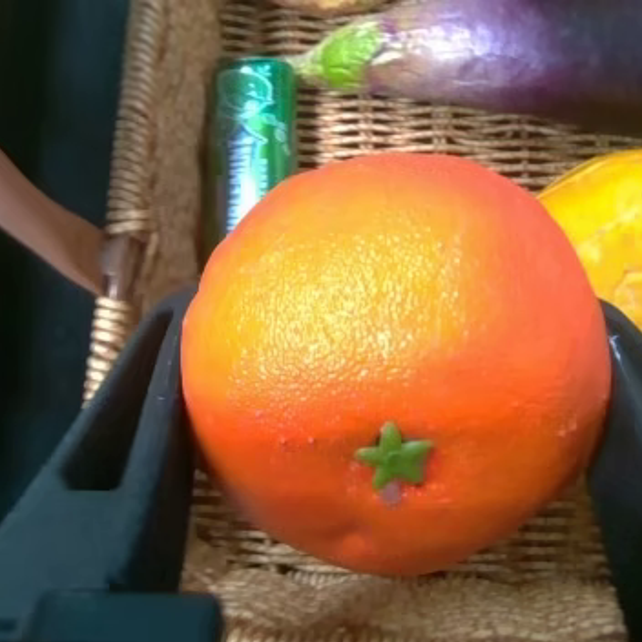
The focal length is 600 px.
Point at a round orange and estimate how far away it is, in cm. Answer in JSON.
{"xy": [396, 356], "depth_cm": 8.0}
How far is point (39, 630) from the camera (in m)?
0.061
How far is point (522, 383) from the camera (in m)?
0.083
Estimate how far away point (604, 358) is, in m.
0.094
